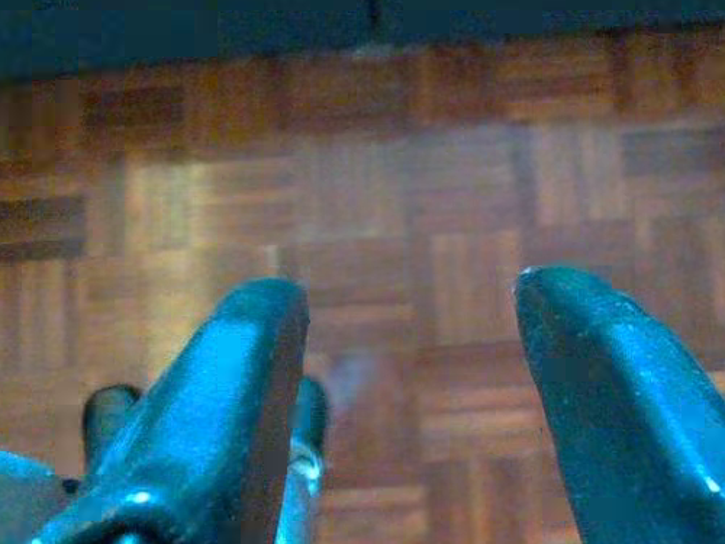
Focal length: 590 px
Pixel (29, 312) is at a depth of 70.8 cm.
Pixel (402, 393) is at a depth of 67.1 cm.
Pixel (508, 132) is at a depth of 67.1 cm.
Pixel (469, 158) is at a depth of 67.4 cm.
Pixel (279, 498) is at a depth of 8.1 cm.
